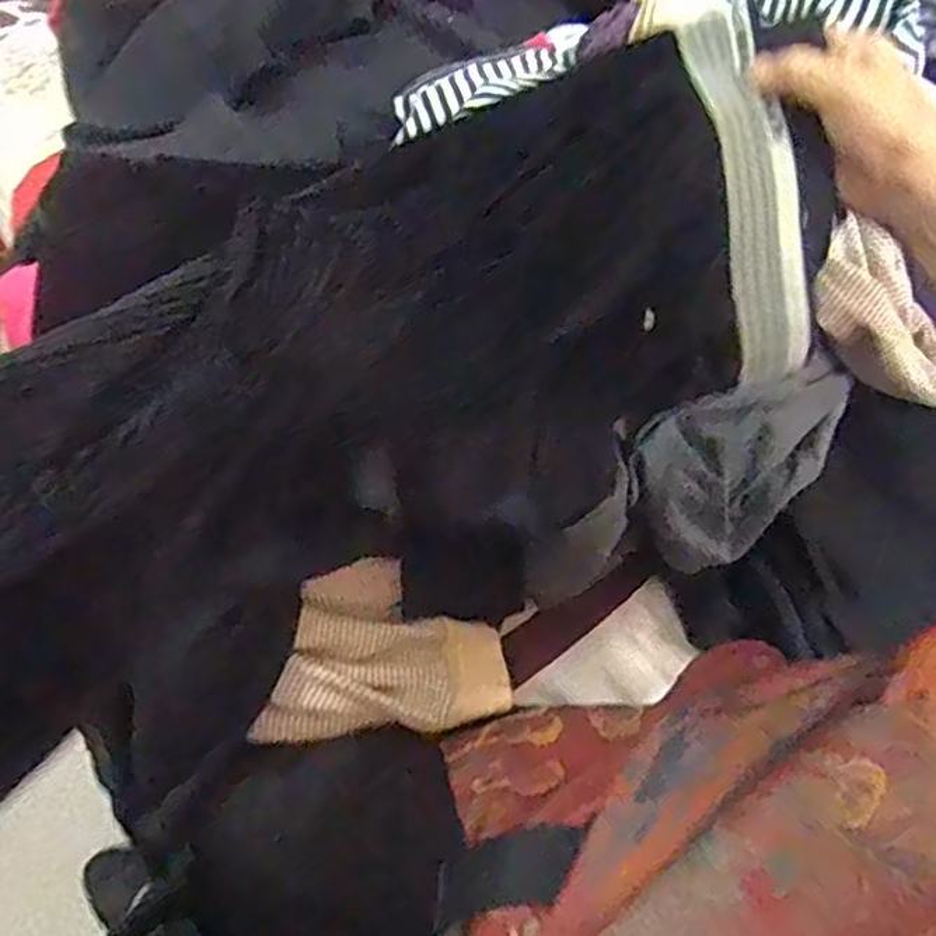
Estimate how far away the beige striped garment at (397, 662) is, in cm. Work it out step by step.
Endpoints: (262, 709), (513, 707)
Real span ≈ 17.0 cm
Apparent span = √((513 - 262)² + (709 - 707)²) = 251 px
Focal length ≈ 810 px
Distance = focal length × real span / apparent span = 810 × 17.0 / 251 = 54.9 cm
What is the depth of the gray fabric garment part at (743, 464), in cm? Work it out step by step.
Endpoints: (636, 471), (851, 385)
Real span ≈ 16.8 cm
Apparent span = √((851 - 636)² + (471 - 385)²) = 232 px
Distance = focal length × real span / apparent span = 810 × 16.8 / 232 = 58.7 cm
